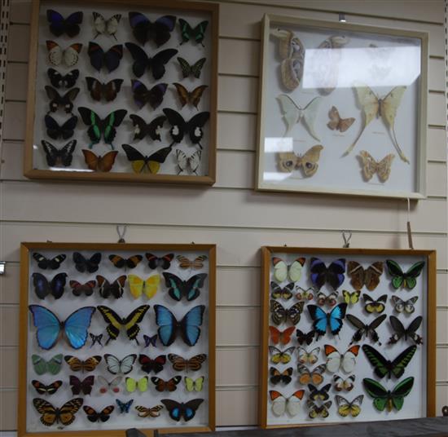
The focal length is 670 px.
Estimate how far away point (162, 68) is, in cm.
129.7
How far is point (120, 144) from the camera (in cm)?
128.8
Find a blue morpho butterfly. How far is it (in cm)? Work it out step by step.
Location: (57, 326)
Endpoints: (34, 325), (89, 326)
Size in the image = sqrt((89 - 34)**2 + (326 - 325)**2) = 55 px
Actual size ~ 10.3 cm
Distance = focal length * actual size / size in the image = 670 * 10.3 / 55 = 125.5 cm
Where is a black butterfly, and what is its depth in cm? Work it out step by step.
Location: (148, 61)
Endpoints: (133, 58), (166, 63)
Size in the image = sqrt((166 - 133)**2 + (63 - 58)**2) = 33 px
Actual size ~ 6.5 cm
Distance = focal length * actual size / size in the image = 670 * 6.5 / 33 = 132.0 cm
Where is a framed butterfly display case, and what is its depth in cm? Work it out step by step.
Location: (116, 337)
Endpoints: (19, 368), (213, 306)
Size in the image = sqrt((213 - 19)**2 + (368 - 306)**2) = 204 px
Actual size ~ 38.8 cm
Distance = focal length * actual size / size in the image = 670 * 38.8 / 204 = 127.4 cm
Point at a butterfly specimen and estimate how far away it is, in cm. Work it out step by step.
Location: (379, 111)
Endpoints: (366, 85), (405, 161)
Size in the image = sqrt((405 - 366)**2 + (161 - 85)**2) = 85 px
Actual size ~ 17.6 cm
Distance = focal length * actual size / size in the image = 670 * 17.6 / 85 = 138.7 cm
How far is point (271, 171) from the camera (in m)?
1.326
